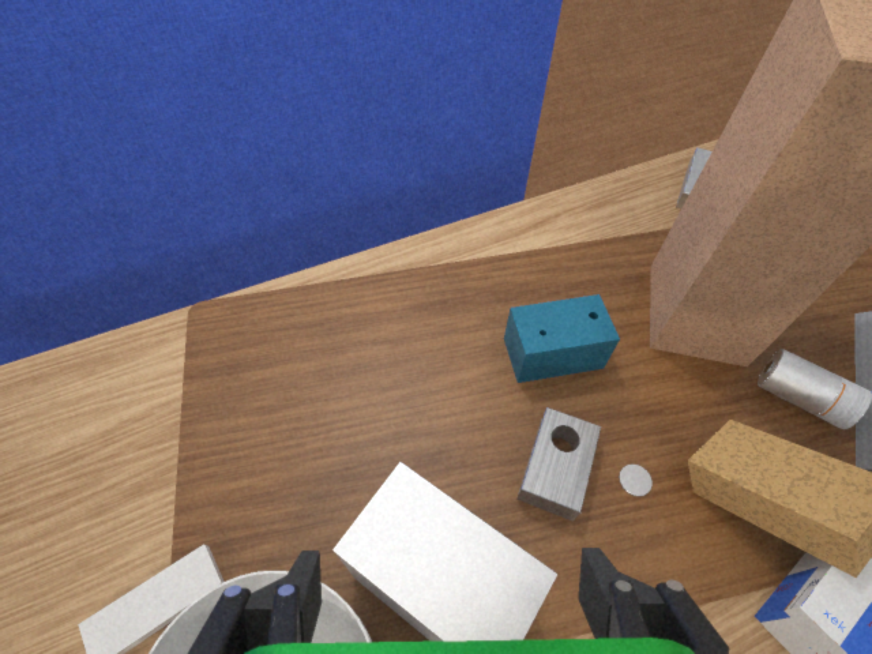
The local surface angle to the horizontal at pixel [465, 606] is 0 deg.
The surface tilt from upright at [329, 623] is 90 deg.
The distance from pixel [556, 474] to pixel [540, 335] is 97 mm.
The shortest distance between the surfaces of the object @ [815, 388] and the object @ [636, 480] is 115 mm.
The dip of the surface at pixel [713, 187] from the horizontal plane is 90 deg.
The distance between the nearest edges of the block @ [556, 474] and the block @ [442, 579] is 47 mm.
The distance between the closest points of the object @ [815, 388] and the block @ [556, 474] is 135 mm.
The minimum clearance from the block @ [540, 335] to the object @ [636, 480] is 78 mm.
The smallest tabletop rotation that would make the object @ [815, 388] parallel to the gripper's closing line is 36 deg.
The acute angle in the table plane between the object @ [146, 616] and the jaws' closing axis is 35 deg.
